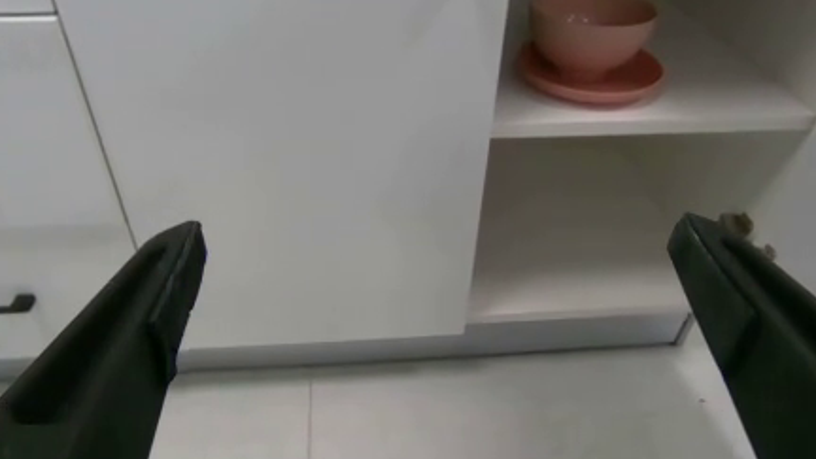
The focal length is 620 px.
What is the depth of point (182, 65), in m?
0.561
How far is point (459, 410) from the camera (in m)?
0.865
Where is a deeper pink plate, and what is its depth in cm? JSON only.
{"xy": [629, 82], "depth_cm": 70.6}
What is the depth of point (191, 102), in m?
0.586
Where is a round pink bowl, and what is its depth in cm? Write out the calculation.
Pixel: (582, 44)
Edges: (531, 34), (650, 34)
Span in pixels = 650 − 531 = 119 px
True span ≈ 12.9 cm
Depth = focal length × true span ÷ span in pixels = 620 × 12.9 ÷ 119 = 67.2 cm
